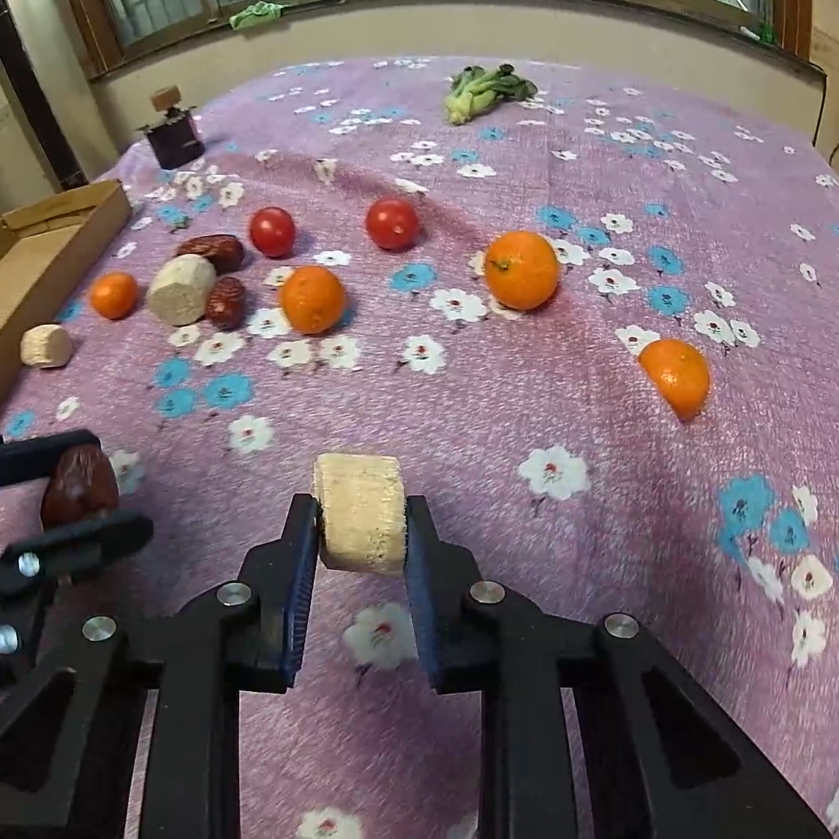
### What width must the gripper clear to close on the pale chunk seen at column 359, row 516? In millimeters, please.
20 mm

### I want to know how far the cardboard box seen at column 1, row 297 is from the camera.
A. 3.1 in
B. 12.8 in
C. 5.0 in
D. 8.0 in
B.

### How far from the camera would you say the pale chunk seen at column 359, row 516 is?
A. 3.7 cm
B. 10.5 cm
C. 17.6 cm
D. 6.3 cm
B.

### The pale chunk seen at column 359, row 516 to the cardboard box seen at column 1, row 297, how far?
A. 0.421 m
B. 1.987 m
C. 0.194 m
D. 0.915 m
A.

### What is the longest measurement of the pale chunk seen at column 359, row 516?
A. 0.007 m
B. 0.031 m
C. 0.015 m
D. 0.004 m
B.

